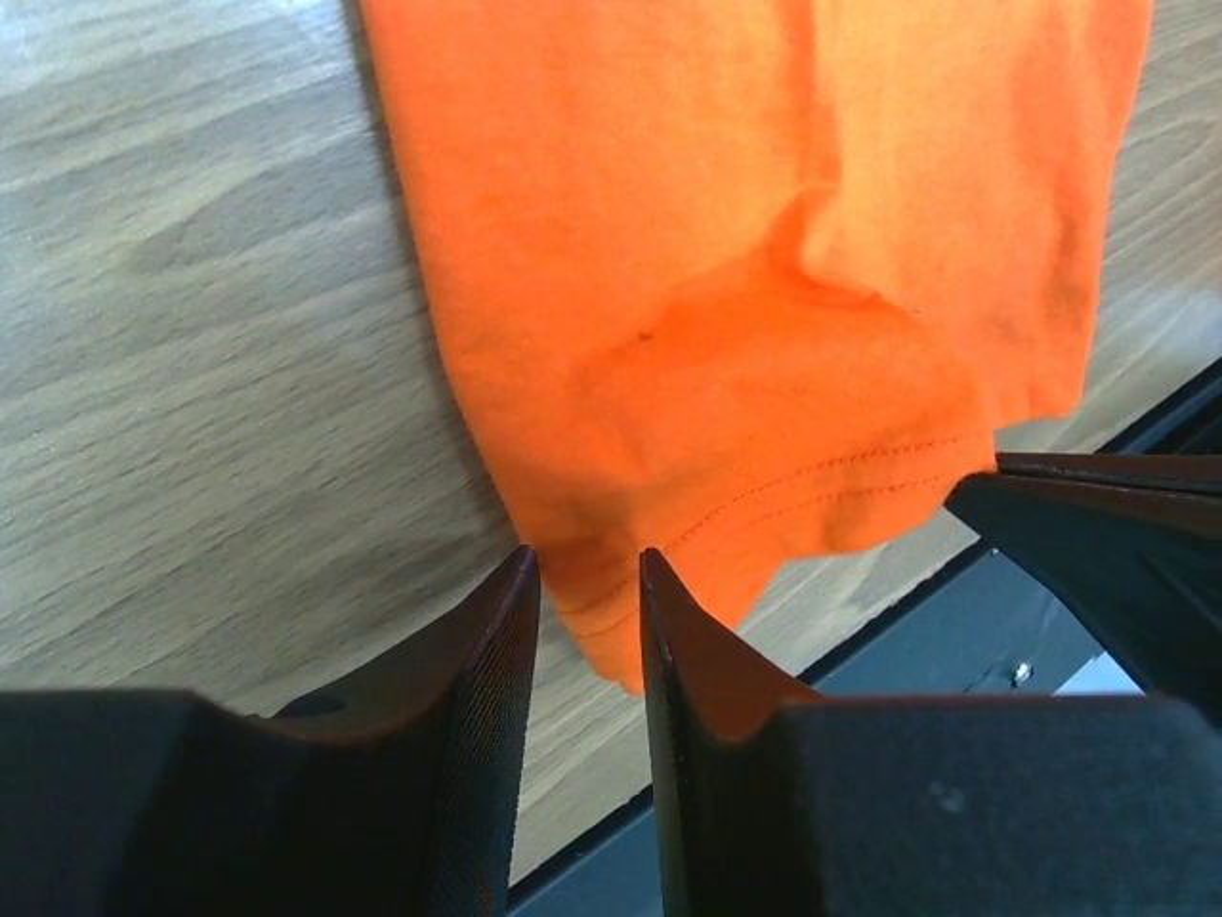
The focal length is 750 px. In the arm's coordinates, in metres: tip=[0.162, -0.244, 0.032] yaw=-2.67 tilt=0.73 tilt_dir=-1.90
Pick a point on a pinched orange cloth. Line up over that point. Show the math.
Pinched orange cloth: pixel (757, 253)
Spot straight below the gripper: (569, 550)
Error right in the image ≈ 0.051 m
Error up in the image ≈ 0.055 m
Image right, in the arm's axes = (cos(yaw), sin(yaw)) = (cos(-2.67), sin(-2.67)) = (-0.891, -0.454)
Image up, in the arm's axes = (-sin(yaw), cos(yaw)) = (0.454, -0.891)
Move = error right × image right + error up × image up = 0.051 × (-0.891, -0.454) + 0.055 × (0.454, -0.891) = (-0.020, -0.072) m
New position = tip + move = (0.162, -0.244) + (-0.020, -0.072) = (0.142, -0.316) m
Distance to move = √((-0.020)² + (-0.072)²) = 0.075 m
Lined up already (within 0.02 m)? 0.075 ≥ 0.02, so no
